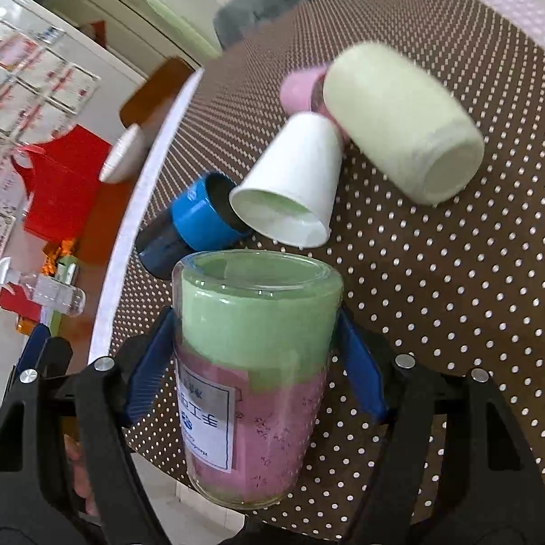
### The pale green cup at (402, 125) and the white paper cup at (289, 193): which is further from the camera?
white paper cup

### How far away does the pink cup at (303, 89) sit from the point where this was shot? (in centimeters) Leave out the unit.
20.6

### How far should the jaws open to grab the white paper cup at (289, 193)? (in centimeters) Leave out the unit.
6.1

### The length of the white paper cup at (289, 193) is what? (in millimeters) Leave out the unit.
98

